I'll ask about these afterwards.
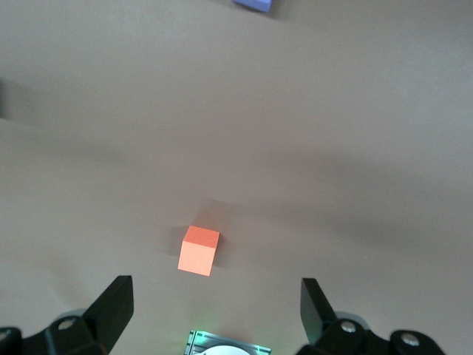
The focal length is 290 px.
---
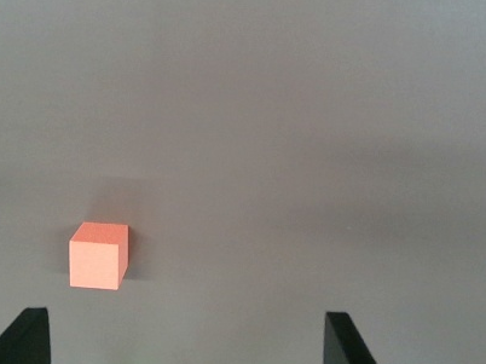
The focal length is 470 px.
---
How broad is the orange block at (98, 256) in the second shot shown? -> 3.1 in
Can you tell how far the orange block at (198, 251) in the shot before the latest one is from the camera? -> 20.2 in
